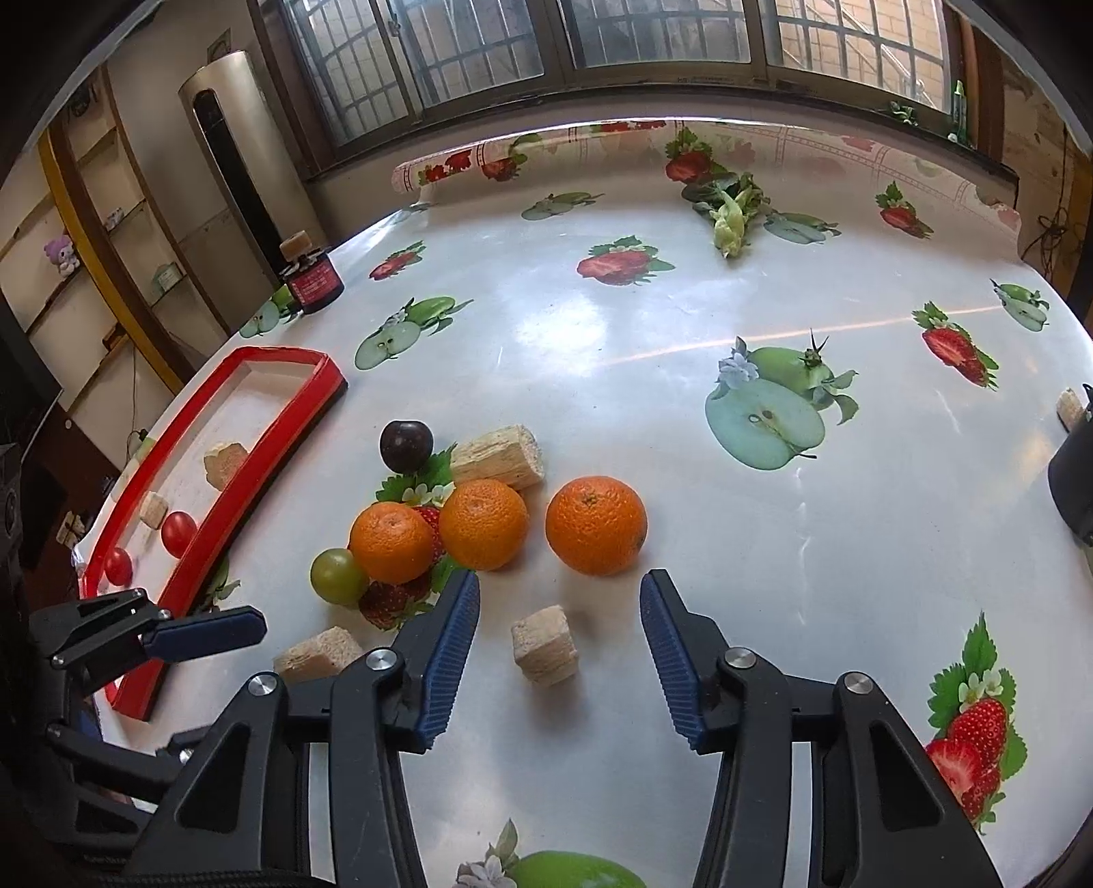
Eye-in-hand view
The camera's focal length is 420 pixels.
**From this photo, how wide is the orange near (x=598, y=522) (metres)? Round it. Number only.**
0.04

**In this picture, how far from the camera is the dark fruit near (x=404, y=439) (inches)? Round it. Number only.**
8

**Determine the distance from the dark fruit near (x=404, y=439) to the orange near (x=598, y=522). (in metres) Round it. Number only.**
0.11

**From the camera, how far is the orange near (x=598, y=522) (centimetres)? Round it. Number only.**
14

